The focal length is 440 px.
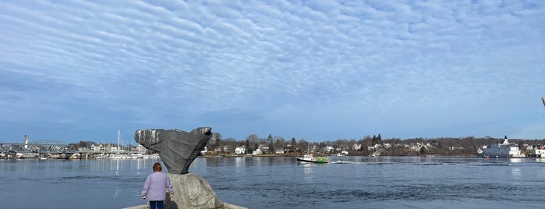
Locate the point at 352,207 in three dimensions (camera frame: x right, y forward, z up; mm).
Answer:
(4565, 25000, -5873)

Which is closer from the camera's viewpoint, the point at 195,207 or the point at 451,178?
the point at 195,207

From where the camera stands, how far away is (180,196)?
16891mm

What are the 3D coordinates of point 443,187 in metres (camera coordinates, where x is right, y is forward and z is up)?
(15.16, 39.03, -7.37)

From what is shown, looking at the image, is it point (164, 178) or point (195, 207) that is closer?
point (164, 178)

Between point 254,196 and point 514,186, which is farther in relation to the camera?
point 514,186

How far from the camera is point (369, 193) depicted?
33406 mm

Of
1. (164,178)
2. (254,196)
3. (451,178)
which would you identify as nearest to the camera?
(164,178)

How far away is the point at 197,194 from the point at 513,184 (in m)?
38.2

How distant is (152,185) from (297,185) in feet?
97.0

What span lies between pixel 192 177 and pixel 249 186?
74.1 ft

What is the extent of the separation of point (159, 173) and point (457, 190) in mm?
30520

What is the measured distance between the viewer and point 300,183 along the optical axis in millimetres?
43812

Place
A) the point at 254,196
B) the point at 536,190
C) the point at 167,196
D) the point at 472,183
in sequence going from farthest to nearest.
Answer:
the point at 472,183 → the point at 536,190 → the point at 254,196 → the point at 167,196

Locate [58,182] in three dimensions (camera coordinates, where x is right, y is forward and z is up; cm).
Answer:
(-2125, 4375, -780)

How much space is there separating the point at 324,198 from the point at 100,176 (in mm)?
37067

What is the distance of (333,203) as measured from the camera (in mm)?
26734

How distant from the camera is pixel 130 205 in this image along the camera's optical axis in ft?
81.2

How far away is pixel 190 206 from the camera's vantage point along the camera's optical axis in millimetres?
16844

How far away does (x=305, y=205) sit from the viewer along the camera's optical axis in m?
25.8

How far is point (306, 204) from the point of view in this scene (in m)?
26.2

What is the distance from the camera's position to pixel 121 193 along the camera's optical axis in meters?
32.3

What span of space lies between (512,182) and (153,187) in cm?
4447
